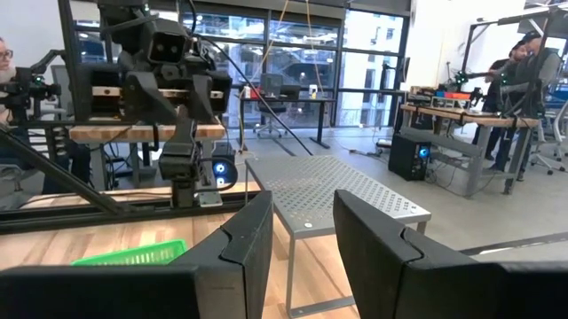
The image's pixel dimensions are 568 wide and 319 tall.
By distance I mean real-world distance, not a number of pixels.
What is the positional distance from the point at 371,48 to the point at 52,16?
4.208 meters

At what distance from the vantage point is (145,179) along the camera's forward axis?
2.605 meters

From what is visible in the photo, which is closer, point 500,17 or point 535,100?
point 535,100

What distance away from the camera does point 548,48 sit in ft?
9.520

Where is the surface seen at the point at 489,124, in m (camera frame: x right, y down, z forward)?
(1.894, -0.306, 2.626)

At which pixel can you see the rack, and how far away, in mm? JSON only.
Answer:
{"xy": [306, 184], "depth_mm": 511}

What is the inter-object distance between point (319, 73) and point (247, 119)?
4.414 ft

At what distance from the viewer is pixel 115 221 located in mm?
607

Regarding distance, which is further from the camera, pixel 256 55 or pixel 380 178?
pixel 256 55

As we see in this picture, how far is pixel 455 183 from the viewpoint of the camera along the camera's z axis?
307.2 centimetres

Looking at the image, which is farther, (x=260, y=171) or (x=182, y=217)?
(x=182, y=217)

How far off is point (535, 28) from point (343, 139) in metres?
2.627

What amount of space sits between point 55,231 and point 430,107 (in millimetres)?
3559

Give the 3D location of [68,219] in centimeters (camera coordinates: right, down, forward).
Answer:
(-43.3, 12.5, 58.4)

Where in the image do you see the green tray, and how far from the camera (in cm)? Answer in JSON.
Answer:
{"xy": [133, 255], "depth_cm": 43.5}

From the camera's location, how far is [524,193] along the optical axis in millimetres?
3146

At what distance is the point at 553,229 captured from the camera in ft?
7.890

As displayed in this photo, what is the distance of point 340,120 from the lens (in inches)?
194.09

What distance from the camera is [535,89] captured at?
114.82 inches
